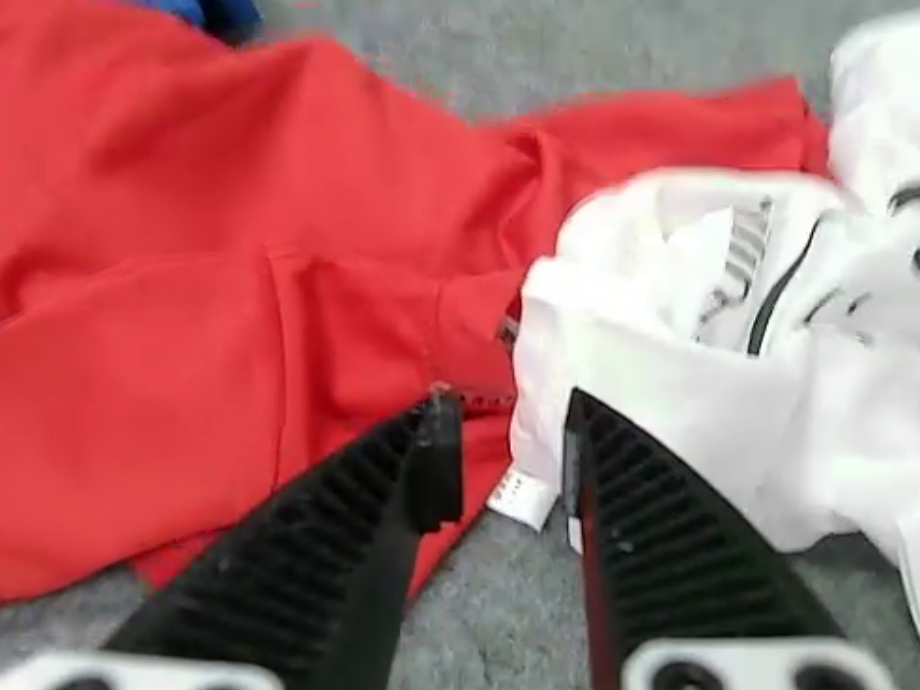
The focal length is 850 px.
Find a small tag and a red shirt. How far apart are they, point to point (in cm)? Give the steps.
Small tag: pixel (518, 496), depth ≈ 24.1 cm
Red shirt: pixel (158, 174), depth ≈ 24.8 cm
Difference across the image ≈ 13.9 cm
Depth difference = 24.8 - 24.1 = 0.7 cm
Straight-line distance = √(difference across the image² + depth difference²) = √(13.9² + 0.7²) = 13.9 cm
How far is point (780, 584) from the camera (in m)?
0.09
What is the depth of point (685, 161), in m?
0.32
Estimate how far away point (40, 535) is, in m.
0.21
